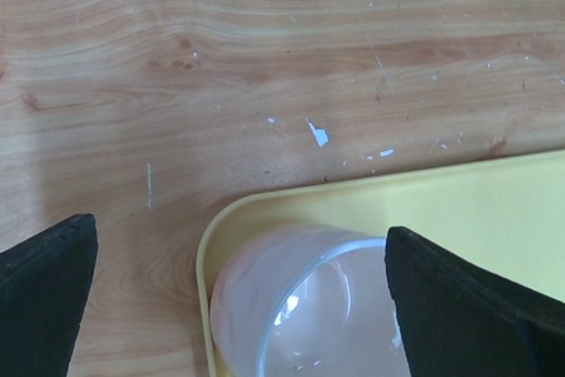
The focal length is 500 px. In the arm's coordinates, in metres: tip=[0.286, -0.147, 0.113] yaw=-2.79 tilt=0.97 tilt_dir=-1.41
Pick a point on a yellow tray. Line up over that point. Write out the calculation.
Yellow tray: at (538, 205)
Spot straight below the gripper: (188, 221)
Error right in the image ~ 0.215 m
Error up in the image ~ 0.012 m
Image right, in the arm's axes = (cos(yaw), sin(yaw)) = (cos(-2.79), sin(-2.79)) = (-0.939, -0.344)
Image up, in the arm's axes = (-sin(yaw), cos(yaw)) = (0.344, -0.939)
Move = error right * image right + error up * image up = 0.215 * (-0.939, -0.344) + 0.012 * (0.344, -0.939) = (-0.198, -0.085) m
Goal = tip + move = (0.286, -0.147) + (-0.198, -0.085) = (0.088, -0.232) m
Length of the move = sqrt((-0.198)**2 + (-0.085)**2) = 0.215 m
Already lined up (within 0.02 m)? 0.215 >= 0.02, so no
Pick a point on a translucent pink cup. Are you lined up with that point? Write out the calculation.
Translucent pink cup: at (316, 350)
Spot straight below the gripper: (188, 221)
Error right in the image ~ 0.068 m
Error up in the image ~ -0.067 m
Image right, in the arm's axes = (cos(yaw), sin(yaw)) = (cos(-2.79), sin(-2.79)) = (-0.939, -0.344)
Image up, in the arm's axes = (-sin(yaw), cos(yaw)) = (0.344, -0.939)
Move = error right * image right + error up * image up = 0.068 * (-0.939, -0.344) + (-0.067) * (0.344, -0.939) = (-0.087, 0.040) m
Goal = tip + move = (0.286, -0.147) + (-0.087, 0.040) = (0.199, -0.107) m
Length of the move = sqrt((-0.087)**2 + 0.040**2) = 0.096 m
Lined up (within 0.02 m)? 0.096 >= 0.02, so no
